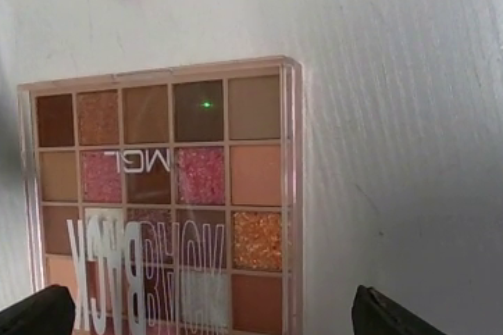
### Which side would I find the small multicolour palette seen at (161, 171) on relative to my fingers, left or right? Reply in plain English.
Left.

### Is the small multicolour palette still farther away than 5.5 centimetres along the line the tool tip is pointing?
no

